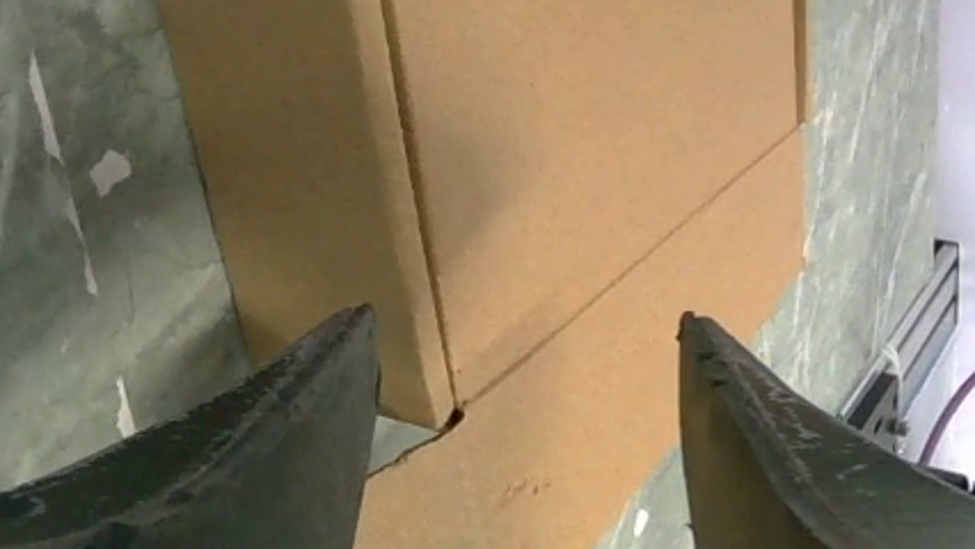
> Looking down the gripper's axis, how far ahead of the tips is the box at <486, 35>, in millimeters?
50
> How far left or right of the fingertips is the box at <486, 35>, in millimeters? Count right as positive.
-8
